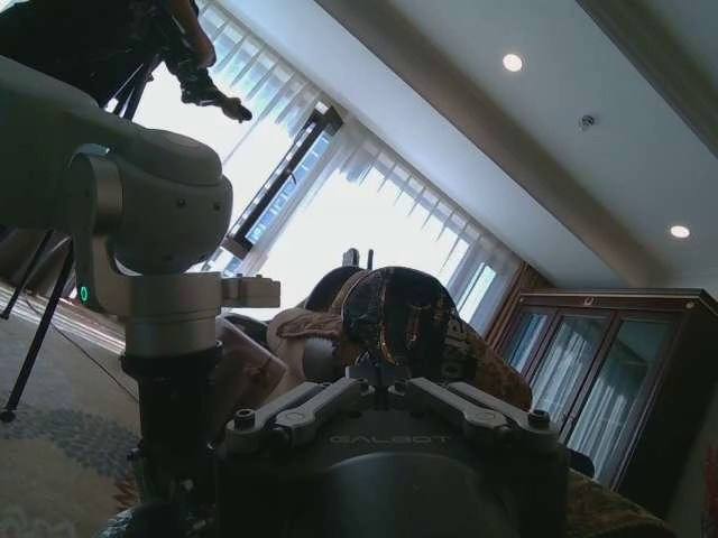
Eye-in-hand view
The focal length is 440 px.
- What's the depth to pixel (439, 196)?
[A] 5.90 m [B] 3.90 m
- B
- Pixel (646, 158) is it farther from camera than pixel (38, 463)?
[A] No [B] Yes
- B
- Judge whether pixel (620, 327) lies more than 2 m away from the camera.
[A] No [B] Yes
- B
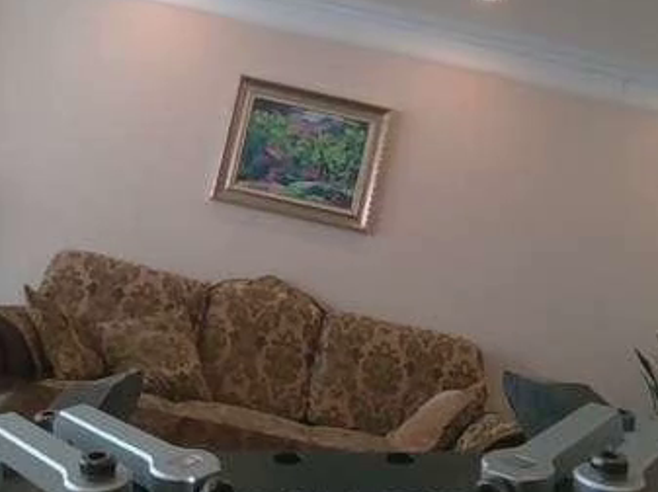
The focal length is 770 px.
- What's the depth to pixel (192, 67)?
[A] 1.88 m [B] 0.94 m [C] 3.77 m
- C
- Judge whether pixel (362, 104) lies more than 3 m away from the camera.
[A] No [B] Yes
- B
